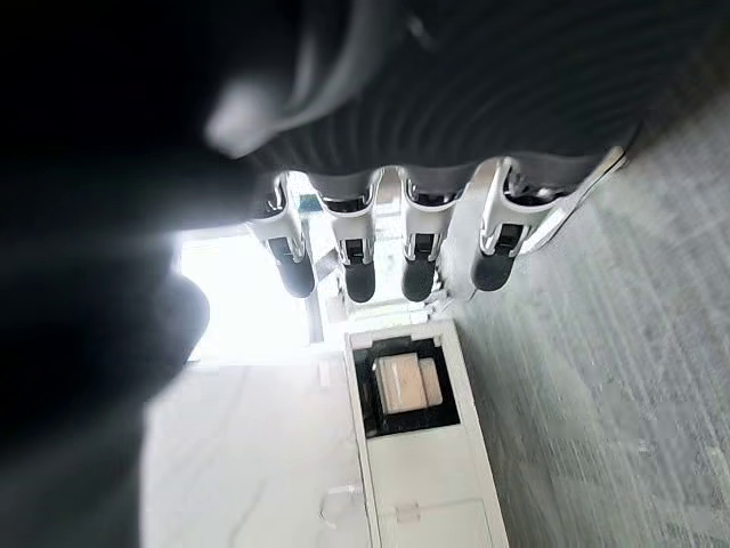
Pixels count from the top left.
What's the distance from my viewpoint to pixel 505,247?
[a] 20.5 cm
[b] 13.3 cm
[b]
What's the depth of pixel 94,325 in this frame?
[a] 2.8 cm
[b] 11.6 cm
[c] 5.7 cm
[c]
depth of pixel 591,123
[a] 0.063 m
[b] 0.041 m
[a]
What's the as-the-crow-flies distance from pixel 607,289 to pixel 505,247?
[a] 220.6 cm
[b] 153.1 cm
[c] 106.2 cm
[c]
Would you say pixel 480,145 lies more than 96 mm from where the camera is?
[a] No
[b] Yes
[a]
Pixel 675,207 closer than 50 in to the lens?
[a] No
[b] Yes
[b]
